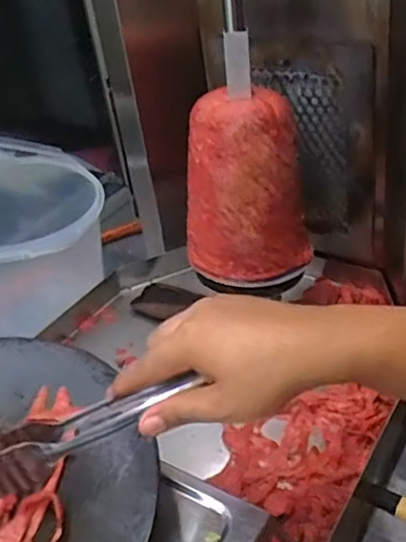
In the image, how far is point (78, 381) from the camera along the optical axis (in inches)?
21.80

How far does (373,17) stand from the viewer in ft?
1.939

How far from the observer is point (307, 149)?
70.6 centimetres

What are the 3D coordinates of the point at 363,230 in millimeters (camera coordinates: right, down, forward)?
(200, -51, 760)

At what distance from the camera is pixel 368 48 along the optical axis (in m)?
0.615

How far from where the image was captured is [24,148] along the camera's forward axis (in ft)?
7.503

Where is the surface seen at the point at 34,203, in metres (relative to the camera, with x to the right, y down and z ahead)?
(-0.234, -0.096, 0.896)

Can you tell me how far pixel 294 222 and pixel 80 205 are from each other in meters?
0.364

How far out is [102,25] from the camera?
2.289ft

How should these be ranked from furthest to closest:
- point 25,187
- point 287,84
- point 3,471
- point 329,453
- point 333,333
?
point 25,187
point 287,84
point 329,453
point 3,471
point 333,333

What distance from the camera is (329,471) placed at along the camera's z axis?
56.8cm

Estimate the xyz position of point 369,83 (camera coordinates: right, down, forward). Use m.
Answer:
(0.176, -0.199, 0.639)

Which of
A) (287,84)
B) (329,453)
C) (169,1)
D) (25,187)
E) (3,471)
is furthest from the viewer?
(25,187)

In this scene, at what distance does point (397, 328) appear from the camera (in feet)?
1.278

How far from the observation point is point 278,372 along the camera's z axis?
0.387m

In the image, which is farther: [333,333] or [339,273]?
[339,273]

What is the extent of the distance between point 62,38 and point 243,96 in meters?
0.583

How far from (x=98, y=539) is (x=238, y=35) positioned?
424mm

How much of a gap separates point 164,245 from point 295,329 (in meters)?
0.491

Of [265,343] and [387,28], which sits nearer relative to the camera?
[265,343]

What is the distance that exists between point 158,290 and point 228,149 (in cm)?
29.2

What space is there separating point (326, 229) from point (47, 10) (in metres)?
0.610

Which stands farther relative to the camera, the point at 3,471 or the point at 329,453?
the point at 329,453
